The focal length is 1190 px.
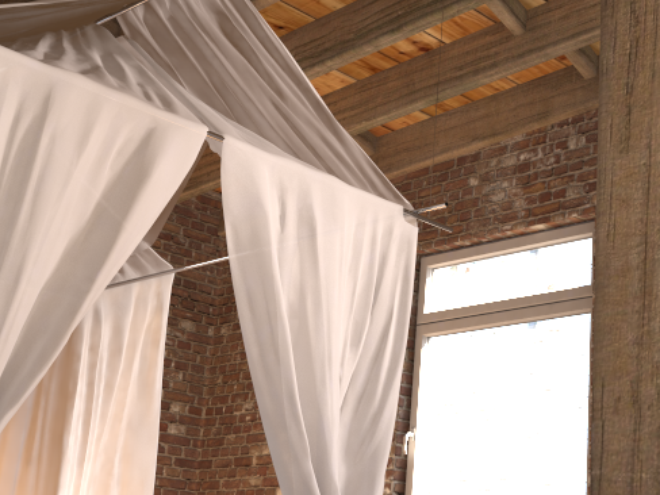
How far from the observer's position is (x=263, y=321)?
147 inches

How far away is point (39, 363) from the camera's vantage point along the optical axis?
3.18 metres

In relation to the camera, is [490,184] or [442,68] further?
[490,184]

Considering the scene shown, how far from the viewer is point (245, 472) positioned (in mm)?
7367

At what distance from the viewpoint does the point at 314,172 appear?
392 cm

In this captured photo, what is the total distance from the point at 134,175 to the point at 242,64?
0.83 m

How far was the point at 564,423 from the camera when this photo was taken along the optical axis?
5.79 metres

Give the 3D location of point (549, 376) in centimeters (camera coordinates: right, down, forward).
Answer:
(111, 65, 593)

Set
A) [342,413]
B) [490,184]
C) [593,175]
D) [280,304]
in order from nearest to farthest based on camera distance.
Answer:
[280,304], [342,413], [593,175], [490,184]

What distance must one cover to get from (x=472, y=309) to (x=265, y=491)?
1762 millimetres

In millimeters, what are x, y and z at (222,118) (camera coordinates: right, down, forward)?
(-354, -433, 4095)

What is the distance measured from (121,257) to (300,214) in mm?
671

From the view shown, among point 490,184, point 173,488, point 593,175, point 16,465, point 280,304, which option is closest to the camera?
point 280,304

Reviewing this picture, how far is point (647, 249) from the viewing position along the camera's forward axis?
2.40m

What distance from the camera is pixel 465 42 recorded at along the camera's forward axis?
594cm

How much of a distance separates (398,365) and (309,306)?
0.39 metres

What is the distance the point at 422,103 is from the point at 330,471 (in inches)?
109

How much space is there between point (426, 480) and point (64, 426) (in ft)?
6.21

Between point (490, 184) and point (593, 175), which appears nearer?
point (593, 175)

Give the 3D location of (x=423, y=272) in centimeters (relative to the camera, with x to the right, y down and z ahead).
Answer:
(54, 14, 677)

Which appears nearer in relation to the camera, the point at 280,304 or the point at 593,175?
the point at 280,304

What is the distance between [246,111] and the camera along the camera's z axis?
168 inches

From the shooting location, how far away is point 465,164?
21.8 feet
